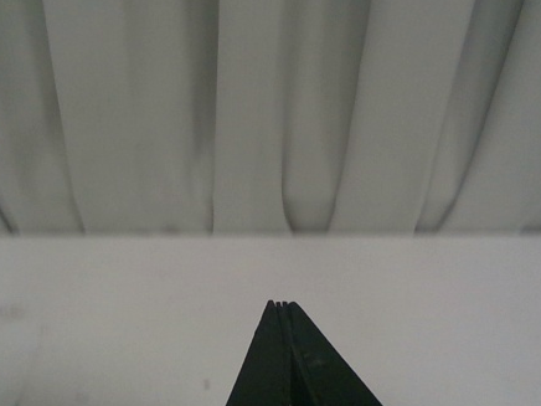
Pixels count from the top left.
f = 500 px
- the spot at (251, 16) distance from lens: 0.40 m
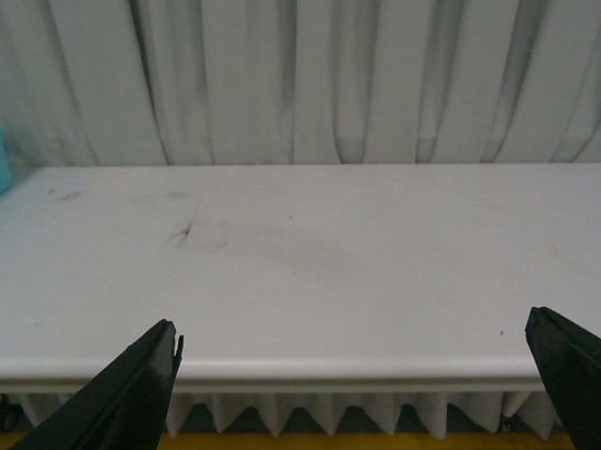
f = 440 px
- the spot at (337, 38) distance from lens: 0.63 m
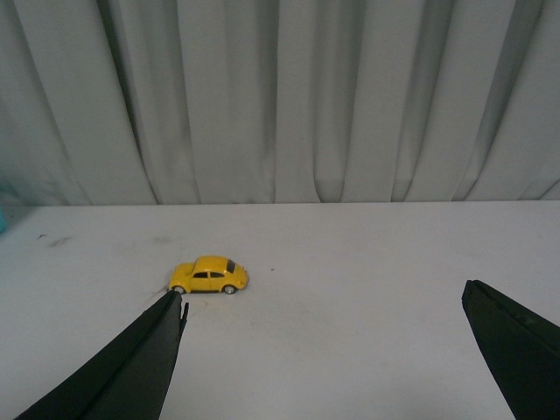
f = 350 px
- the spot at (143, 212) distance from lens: 0.68 m
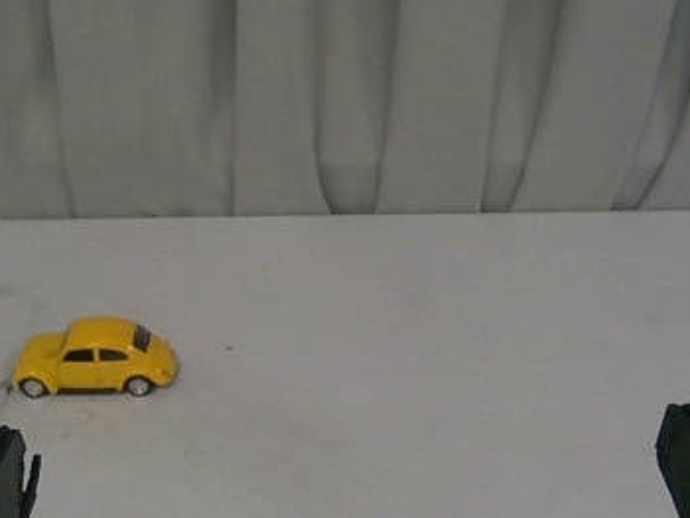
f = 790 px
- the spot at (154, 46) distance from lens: 0.57 m
